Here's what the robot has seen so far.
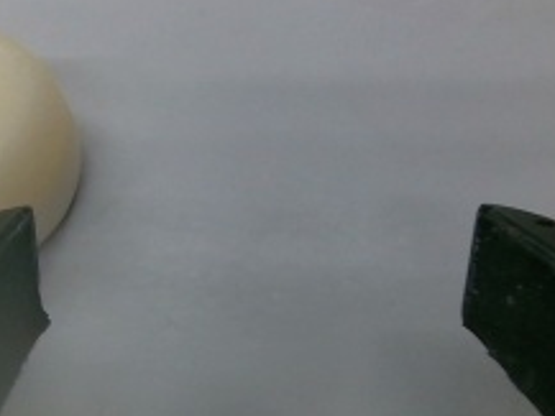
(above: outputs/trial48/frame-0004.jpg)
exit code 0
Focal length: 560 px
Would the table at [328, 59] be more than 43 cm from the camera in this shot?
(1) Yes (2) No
2
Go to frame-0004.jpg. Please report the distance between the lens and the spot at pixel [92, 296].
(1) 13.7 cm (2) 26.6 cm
1
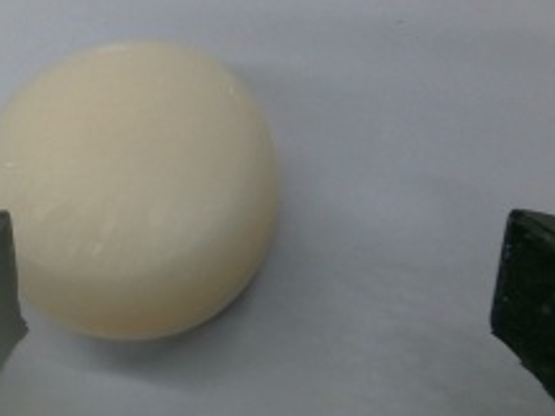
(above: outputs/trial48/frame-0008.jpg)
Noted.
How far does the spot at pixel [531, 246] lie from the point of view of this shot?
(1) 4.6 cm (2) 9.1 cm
2
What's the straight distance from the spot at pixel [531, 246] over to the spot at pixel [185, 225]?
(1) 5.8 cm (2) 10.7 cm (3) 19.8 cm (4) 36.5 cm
1
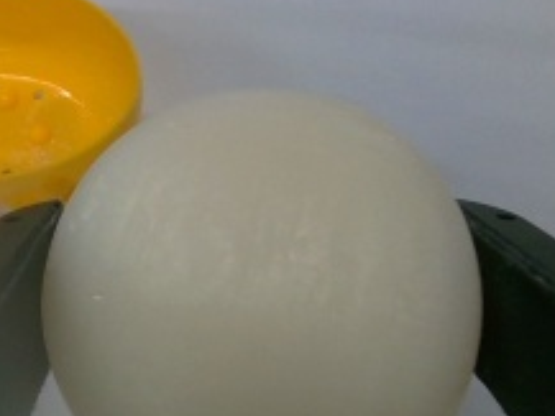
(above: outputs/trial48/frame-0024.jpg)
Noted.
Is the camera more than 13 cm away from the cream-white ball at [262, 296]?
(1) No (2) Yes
1
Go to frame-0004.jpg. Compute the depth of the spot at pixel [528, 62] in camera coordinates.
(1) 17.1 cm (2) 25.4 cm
1
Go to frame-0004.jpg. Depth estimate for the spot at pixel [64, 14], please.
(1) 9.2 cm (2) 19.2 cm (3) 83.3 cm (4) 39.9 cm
2
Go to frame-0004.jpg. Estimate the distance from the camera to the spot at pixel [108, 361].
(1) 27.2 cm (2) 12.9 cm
2
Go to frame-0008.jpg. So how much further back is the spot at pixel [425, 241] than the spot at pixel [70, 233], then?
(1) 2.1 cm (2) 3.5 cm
2
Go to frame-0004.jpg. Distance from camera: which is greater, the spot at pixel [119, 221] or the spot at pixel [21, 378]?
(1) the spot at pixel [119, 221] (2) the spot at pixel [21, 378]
1
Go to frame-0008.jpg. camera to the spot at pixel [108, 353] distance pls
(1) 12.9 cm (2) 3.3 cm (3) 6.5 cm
1
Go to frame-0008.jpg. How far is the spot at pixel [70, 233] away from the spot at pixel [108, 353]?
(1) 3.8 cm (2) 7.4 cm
1
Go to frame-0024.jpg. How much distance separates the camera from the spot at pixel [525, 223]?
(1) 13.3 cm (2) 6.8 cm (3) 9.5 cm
3
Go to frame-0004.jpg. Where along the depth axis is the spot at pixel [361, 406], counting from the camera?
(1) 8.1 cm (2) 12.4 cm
2
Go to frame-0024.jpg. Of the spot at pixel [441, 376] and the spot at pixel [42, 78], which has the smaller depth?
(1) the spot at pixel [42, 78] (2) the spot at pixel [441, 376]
2
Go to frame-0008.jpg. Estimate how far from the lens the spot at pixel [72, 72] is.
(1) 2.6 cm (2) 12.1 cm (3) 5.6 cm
2
